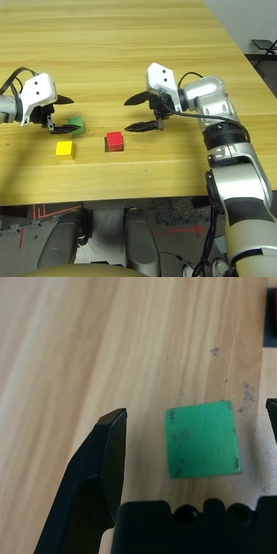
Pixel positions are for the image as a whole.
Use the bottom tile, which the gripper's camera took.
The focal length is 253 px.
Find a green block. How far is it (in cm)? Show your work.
Pixel: (201, 438)
Edge pixels: (197, 405), (205, 476)
Span in the image = √((205 − 197)² + (476 − 405)²) = 71 px
Physical span ≈ 3.9 cm
Distance = focal length × physical span ÷ span in the image = 253 × 3.9 ÷ 71 = 13.9 cm
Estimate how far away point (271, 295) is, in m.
0.20
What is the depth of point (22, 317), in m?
0.25
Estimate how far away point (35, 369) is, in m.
0.23
